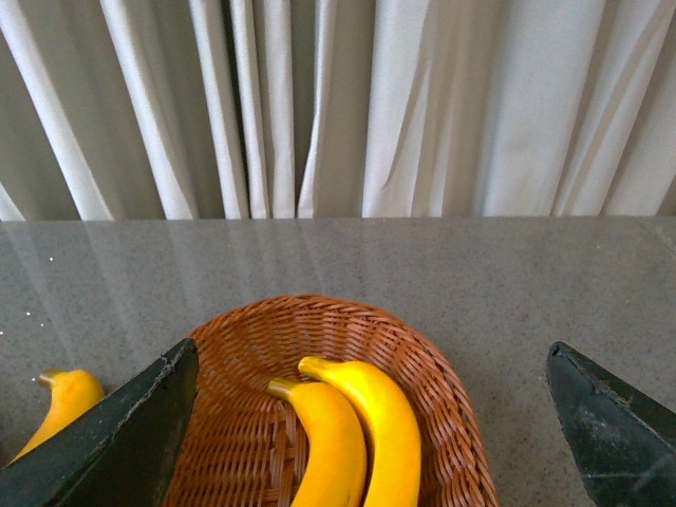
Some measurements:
* **shift to point the gripper at the banana at x=334, y=477:** Left: 0.4 inches, then down: 6.5 inches.
* **fingertips to the brown basket at x=243, y=456:** 9.8 inches.
* **forward distance from the jaw tips along the approach axis to the banana at x=334, y=477:** 2.9 inches.
